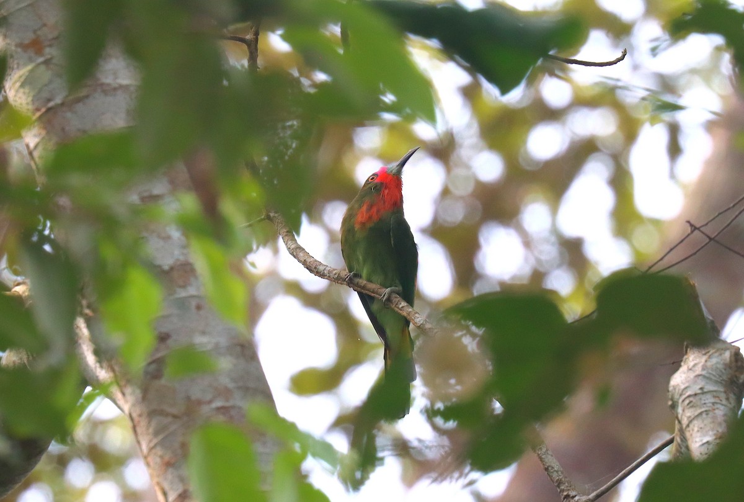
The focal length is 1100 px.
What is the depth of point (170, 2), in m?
0.521
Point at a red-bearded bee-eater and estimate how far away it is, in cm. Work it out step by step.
Position in the image: (383, 260)
Opposite edges: (374, 174), (408, 390)
Size in the image = sqrt((408 - 374)^2 + (390 - 174)^2) = 219 px
Physical size: about 27.9 cm
Distance = focal length * physical size / size in the image = 1100 * 27.9 / 219 = 140.1 cm
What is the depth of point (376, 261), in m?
1.387
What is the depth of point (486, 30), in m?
0.523
